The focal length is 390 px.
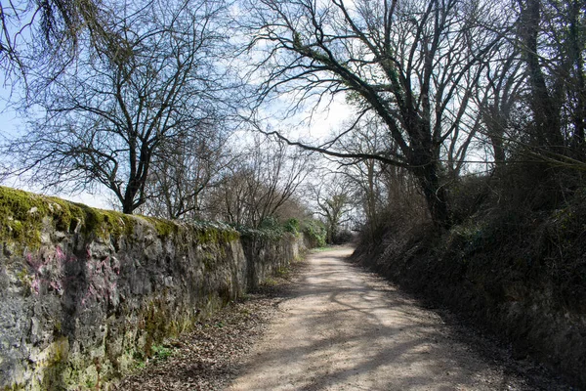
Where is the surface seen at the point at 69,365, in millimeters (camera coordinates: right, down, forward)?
(-2002, 1520, 3459)

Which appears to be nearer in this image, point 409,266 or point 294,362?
point 294,362

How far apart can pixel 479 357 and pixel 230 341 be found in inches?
147

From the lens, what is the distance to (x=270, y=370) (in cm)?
485

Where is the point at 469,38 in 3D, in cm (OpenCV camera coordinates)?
(373, -331, 815)

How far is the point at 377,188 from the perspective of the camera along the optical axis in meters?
24.8

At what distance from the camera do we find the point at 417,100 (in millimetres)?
13117

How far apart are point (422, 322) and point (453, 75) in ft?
21.9

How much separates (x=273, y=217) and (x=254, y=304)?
1040 centimetres

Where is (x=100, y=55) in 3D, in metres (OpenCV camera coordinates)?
(-2.41, -1.75, 4.82)

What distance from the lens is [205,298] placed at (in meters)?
7.48

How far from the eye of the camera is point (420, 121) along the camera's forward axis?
11.7m

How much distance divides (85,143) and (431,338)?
7.78m

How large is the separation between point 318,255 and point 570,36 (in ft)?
95.2

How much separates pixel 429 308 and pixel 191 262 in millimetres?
5426

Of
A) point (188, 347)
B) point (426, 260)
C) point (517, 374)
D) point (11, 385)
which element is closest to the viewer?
point (11, 385)

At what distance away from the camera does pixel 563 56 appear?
20.3ft

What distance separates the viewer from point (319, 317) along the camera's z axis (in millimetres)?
7645

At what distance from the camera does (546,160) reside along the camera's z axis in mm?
5477

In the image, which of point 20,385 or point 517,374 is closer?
point 20,385

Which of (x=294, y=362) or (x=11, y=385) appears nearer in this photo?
(x=11, y=385)

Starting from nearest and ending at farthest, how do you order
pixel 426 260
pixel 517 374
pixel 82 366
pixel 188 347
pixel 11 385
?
pixel 11 385, pixel 82 366, pixel 517 374, pixel 188 347, pixel 426 260

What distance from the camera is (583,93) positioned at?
19.3 ft
